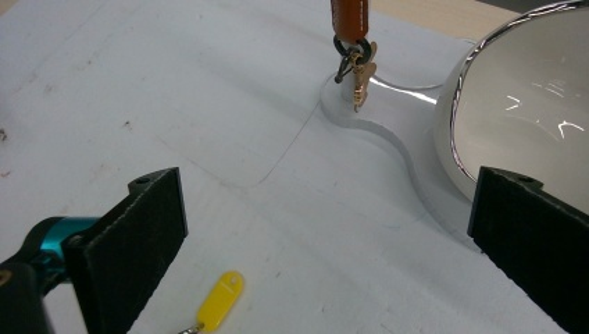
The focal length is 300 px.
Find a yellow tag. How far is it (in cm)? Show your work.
Position in the image: (217, 301)
Edge pixels: (208, 295), (229, 309)
Size in the image = √((229 - 208)² + (309 - 295)²) = 25 px
Actual size ≈ 2.0 cm
Distance = focal length · actual size / size in the image = 300 · 2.0 / 25 = 24.0 cm
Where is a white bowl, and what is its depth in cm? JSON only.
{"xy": [528, 132], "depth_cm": 23.2}
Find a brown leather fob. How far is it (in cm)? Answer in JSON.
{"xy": [349, 14], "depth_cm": 16.8}
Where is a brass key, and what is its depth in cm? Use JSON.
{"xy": [360, 75], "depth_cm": 21.7}
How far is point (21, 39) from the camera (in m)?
0.393
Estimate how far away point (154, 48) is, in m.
0.353
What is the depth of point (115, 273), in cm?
6.3
